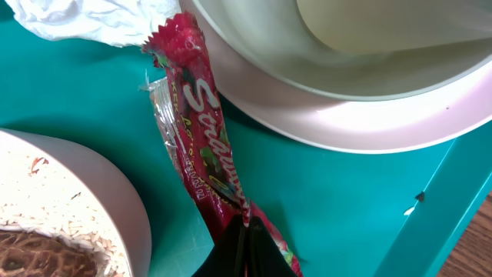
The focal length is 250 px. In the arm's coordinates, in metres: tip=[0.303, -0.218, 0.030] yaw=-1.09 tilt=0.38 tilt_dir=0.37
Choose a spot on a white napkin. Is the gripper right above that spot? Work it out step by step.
White napkin: pixel (117, 22)
Going straight down, the gripper lands at: (241, 200)
Gap right in the image ≈ -0.045 m
Gap up in the image ≈ 0.074 m
Image right, in the arm's axes = (cos(yaw), sin(yaw)) = (cos(-1.09), sin(-1.09)) = (0.462, -0.887)
Image up, in the arm's axes = (-sin(yaw), cos(yaw)) = (0.887, 0.462)
Move = gap right × image right + gap up × image up = -0.045 × (0.462, -0.887) + 0.074 × (0.887, 0.462) = (0.045, 0.074) m
Goal = tip + move = (0.303, -0.218) + (0.045, 0.074) = (0.348, -0.144) m
Distance to move = √(0.045² + 0.074²) = 0.087 m
Lined up (within 0.02 m)? 0.087 ≥ 0.02, so no
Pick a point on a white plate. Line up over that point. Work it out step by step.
White plate: pixel (405, 124)
Going straight down, the gripper lands at: (241, 200)
Gap right in the image ≈ 0.073 m
Gap up in the image ≈ 0.040 m
Image right, in the arm's axes = (cos(yaw), sin(yaw)) = (cos(-1.09), sin(-1.09)) = (0.462, -0.887)
Image up, in the arm's axes = (-sin(yaw), cos(yaw)) = (0.887, 0.462)
Move = gap right × image right + gap up × image up = 0.073 × (0.462, -0.887) + 0.040 × (0.887, 0.462) = (0.069, -0.046) m
Goal = tip + move = (0.303, -0.218) + (0.069, -0.046) = (0.372, -0.264) m
Distance to move = √(0.069² + (-0.046)²) = 0.083 m
Already lined up (within 0.02 m)? 0.083 ≥ 0.02, so no
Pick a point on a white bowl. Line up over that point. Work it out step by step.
White bowl: pixel (81, 164)
Going straight down, the gripper lands at: (241, 200)
Gap right in the image ≈ -0.058 m
Gap up in the image ≈ 0.025 m
Image right, in the arm's axes = (cos(yaw), sin(yaw)) = (cos(-1.09), sin(-1.09)) = (0.462, -0.887)
Image up, in the arm's axes = (-sin(yaw), cos(yaw)) = (0.887, 0.462)
Move = gap right × image right + gap up × image up = -0.058 × (0.462, -0.887) + 0.025 × (0.887, 0.462) = (-0.005, 0.063) m
Goal = tip + move = (0.303, -0.218) + (-0.005, 0.063) = (0.298, -0.155) m
Distance to move = √((-0.005)² + 0.063²) = 0.063 m
Already lined up (within 0.02 m)? 0.063 ≥ 0.02, so no
